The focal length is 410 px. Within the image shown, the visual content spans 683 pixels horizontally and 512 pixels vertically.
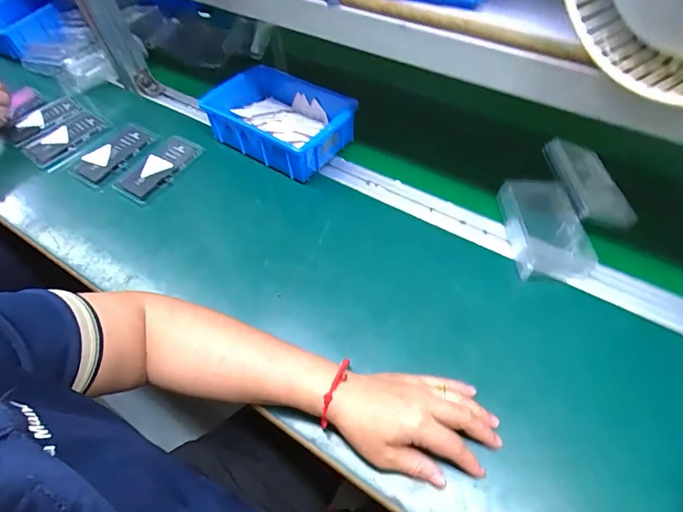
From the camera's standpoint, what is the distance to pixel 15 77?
0.80 metres

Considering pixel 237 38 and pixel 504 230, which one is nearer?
pixel 504 230

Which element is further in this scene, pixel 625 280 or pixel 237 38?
pixel 237 38

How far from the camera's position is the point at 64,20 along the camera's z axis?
2.622 ft

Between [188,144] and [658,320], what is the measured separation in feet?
2.13

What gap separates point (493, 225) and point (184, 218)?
41.1 cm

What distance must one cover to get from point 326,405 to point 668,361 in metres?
0.33

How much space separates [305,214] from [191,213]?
0.533 ft

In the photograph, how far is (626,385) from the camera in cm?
39.3

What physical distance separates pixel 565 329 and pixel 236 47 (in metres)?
0.74

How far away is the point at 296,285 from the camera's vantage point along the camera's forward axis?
1.590ft

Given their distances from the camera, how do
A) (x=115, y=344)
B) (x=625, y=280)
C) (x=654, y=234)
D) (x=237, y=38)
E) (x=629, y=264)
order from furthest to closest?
1. (x=237, y=38)
2. (x=654, y=234)
3. (x=629, y=264)
4. (x=625, y=280)
5. (x=115, y=344)

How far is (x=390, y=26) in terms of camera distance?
15.92 inches

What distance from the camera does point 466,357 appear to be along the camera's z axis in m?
0.44

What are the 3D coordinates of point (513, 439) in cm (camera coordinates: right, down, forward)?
(17.0, 18.2, 40.4)

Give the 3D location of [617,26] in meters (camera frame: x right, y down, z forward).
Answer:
(0.202, -0.168, 0.298)

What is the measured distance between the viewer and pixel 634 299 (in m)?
0.44

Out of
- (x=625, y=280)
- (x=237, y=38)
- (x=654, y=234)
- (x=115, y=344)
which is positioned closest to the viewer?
(x=115, y=344)

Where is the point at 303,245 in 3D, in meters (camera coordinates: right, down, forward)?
(-0.048, -0.013, 0.518)

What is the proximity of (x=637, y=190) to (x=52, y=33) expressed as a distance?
1.06 metres

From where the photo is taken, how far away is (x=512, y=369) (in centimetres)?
42.9

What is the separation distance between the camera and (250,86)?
667 millimetres

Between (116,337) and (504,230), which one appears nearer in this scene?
(116,337)
